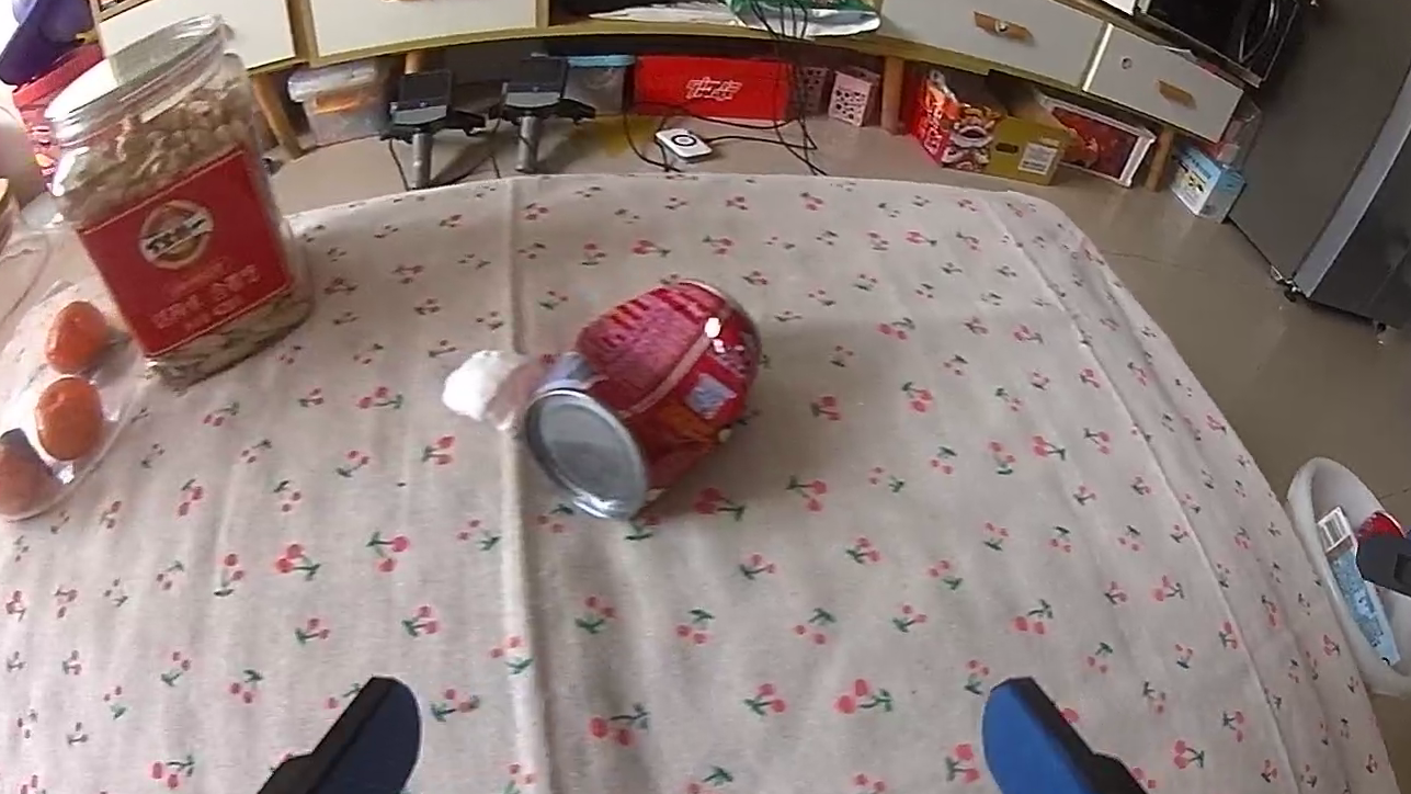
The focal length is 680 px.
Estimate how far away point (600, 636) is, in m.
0.209
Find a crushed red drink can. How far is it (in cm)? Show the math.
Pixel: (650, 387)
Edge pixels: (546, 473), (744, 311)
Span in the image = √((744 − 546)² + (473 − 311)²) = 256 px
Physical span ≈ 9.2 cm
Depth = focal length × physical span ÷ span in the image = 680 × 9.2 ÷ 256 = 24.4 cm
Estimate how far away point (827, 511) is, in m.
0.247
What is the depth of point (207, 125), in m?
0.177
